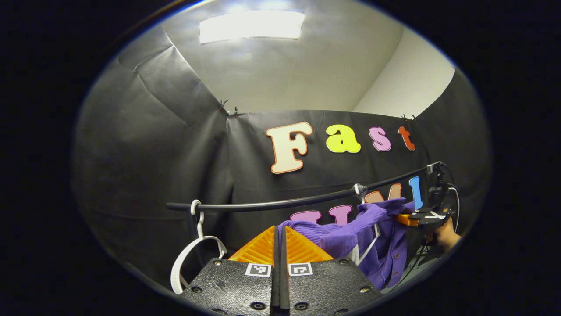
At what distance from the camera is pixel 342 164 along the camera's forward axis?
70.1cm

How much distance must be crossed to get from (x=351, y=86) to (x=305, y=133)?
6.164 ft

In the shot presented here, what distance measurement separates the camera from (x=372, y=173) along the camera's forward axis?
2.218 feet

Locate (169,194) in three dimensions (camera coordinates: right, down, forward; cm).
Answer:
(-30.5, 10.6, 28.6)

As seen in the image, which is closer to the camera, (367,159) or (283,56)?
(367,159)

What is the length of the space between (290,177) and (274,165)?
10.5 centimetres

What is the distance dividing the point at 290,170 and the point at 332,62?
1.904 meters

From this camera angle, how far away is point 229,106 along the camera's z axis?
1993 millimetres

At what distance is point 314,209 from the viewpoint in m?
0.601

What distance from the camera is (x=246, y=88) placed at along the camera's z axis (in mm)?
1755

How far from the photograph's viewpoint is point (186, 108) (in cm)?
42.2

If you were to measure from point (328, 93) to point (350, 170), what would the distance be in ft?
6.043

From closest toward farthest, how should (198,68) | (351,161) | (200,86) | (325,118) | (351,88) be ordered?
1. (200,86)
2. (351,161)
3. (325,118)
4. (198,68)
5. (351,88)

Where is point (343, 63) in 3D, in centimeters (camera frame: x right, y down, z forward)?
(92.0, -160.0, 140.3)

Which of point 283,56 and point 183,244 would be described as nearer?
point 183,244

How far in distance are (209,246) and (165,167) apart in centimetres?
34.2

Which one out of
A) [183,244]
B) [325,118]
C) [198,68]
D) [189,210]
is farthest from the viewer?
[198,68]

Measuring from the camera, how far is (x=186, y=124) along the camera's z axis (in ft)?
1.391

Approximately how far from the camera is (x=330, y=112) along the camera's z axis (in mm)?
904

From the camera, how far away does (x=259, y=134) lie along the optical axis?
786 mm

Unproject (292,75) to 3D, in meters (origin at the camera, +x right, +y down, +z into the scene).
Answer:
(0.168, -1.350, 1.616)

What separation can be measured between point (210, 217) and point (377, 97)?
2576 millimetres

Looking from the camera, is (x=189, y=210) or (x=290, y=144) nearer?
(x=189, y=210)
